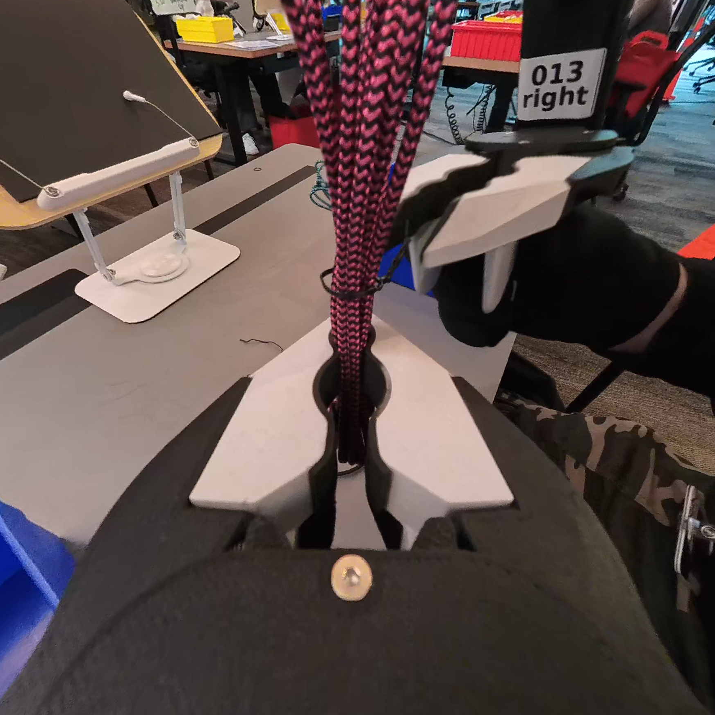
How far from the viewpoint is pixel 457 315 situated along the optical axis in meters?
0.198

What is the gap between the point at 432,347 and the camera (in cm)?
45.0

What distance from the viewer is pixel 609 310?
0.735 ft

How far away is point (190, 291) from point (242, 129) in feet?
9.130

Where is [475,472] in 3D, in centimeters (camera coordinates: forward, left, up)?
(7.0, -2.4, -2.4)

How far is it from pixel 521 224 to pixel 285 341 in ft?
1.230

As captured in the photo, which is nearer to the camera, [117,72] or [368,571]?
[368,571]

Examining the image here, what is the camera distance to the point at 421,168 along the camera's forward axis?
0.152 m

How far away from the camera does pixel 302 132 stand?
2555 millimetres

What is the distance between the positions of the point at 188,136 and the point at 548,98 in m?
0.479

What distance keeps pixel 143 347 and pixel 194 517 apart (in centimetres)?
46.6

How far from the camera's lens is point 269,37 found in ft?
7.205

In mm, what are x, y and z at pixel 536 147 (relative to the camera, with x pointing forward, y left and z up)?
(159, -87, 102)

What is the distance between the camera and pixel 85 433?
0.363 metres

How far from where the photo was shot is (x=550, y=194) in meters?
0.114

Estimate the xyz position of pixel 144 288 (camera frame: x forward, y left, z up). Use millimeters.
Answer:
(515, 337, 110)

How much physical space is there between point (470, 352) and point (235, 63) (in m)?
2.749

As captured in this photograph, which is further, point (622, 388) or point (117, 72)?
point (622, 388)

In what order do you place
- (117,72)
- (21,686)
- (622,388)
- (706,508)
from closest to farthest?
(21,686), (706,508), (117,72), (622,388)

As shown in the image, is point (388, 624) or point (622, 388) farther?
point (622, 388)

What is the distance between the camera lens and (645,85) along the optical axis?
1669 millimetres

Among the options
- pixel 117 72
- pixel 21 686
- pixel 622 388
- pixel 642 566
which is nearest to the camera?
pixel 21 686

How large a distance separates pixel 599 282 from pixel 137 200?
9.131 feet
